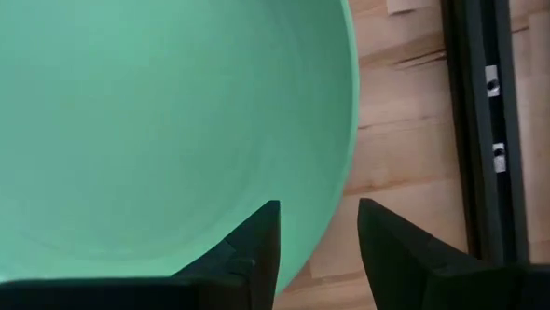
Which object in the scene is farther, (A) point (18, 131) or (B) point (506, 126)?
(A) point (18, 131)

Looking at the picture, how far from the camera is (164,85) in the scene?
0.163 metres

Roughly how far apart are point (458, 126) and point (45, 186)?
0.229 meters

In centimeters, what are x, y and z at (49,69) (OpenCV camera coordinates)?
(-12.1, -4.6, 16.8)

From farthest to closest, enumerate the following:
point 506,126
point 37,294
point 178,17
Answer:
1. point 178,17
2. point 506,126
3. point 37,294

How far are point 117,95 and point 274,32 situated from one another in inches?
3.55

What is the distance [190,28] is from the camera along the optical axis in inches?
6.31

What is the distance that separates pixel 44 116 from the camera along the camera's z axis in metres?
0.170

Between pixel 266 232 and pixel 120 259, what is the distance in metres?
0.137

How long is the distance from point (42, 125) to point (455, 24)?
22.3cm

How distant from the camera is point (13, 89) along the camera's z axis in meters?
0.170

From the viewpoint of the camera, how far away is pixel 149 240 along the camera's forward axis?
0.173 meters

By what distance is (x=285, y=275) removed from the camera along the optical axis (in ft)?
0.442

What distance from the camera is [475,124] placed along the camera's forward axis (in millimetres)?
142

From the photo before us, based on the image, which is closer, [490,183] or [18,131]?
[490,183]

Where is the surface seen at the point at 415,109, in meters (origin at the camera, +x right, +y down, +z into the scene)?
(0.076, -0.024, 0.159)

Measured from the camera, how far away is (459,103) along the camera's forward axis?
0.152m

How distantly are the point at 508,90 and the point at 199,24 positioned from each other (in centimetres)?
15.6

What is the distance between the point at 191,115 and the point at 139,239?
7.7cm

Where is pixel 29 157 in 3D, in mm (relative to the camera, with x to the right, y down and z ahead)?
(-136, 1, 173)

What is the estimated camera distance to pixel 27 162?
0.173m

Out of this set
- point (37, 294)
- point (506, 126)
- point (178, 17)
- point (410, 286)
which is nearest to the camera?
point (37, 294)
